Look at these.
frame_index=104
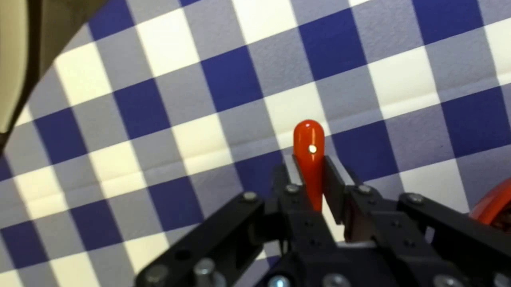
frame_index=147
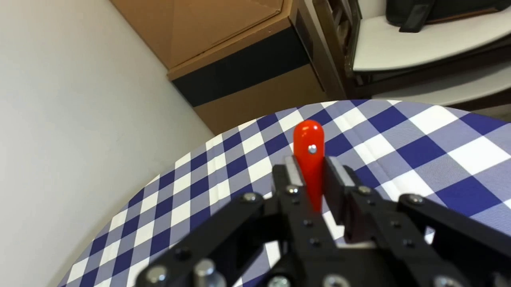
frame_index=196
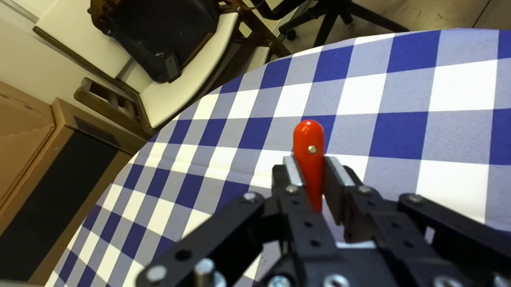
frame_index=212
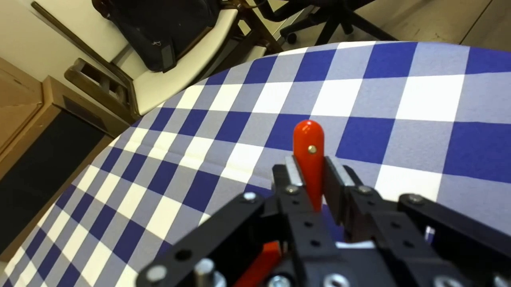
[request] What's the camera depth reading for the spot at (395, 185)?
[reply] Approx. 0.218 meters
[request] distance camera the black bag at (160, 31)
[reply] Approx. 0.982 meters
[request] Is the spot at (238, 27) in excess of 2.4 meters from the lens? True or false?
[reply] False
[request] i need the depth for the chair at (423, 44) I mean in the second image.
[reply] Approx. 0.790 meters
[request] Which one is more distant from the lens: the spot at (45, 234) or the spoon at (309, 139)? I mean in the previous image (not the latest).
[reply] The spot at (45, 234)
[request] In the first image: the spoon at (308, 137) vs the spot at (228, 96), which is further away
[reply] The spot at (228, 96)
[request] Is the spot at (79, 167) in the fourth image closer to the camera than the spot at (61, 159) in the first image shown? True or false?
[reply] False
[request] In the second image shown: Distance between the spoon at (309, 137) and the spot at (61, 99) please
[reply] Approx. 0.827 meters
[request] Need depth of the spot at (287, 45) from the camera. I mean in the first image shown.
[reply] Approx. 0.225 meters
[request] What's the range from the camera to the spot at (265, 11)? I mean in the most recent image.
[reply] Approx. 1.083 meters
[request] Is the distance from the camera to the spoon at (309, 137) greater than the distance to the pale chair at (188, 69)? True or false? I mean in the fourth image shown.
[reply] False
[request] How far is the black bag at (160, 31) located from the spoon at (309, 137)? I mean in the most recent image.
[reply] Approx. 0.961 meters
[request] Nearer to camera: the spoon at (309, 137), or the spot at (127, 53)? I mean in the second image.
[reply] The spoon at (309, 137)
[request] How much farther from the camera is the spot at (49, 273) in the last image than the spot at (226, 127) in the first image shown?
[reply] 0.187 meters
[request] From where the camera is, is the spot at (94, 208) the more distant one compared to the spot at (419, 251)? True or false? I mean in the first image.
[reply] True
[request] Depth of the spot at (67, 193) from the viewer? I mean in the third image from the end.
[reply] Approx. 0.726 meters
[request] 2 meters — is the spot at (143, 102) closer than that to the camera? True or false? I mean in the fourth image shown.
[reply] True
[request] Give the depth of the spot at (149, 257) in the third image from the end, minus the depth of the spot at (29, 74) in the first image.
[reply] 0.259 meters
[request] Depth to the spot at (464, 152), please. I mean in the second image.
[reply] Approx. 0.352 meters
